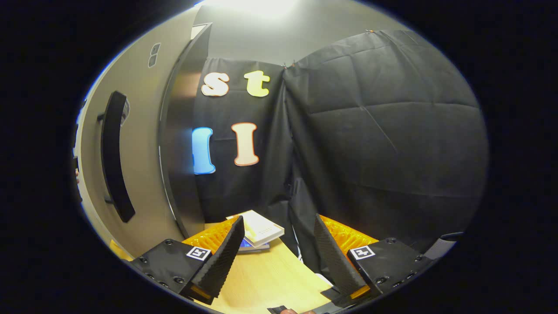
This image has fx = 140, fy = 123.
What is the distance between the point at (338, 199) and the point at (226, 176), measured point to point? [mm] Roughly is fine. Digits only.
635
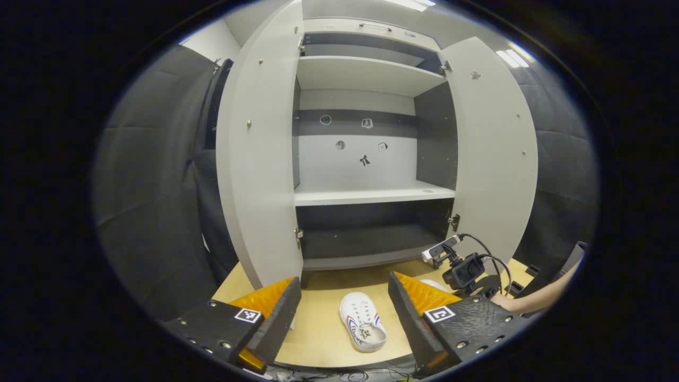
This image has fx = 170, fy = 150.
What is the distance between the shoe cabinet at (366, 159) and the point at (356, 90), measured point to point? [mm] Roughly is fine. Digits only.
321
